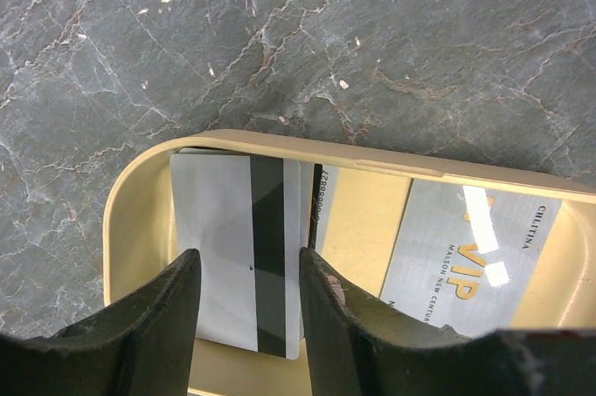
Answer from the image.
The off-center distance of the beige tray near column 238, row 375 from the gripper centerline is 0.5 cm left.
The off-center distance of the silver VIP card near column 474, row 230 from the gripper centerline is 8.9 cm right.
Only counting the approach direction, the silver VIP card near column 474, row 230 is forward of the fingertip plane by 0.6 cm.
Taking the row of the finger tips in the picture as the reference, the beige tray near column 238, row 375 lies below it.
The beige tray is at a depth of 15.8 cm.
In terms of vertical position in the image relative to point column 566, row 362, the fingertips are further up.
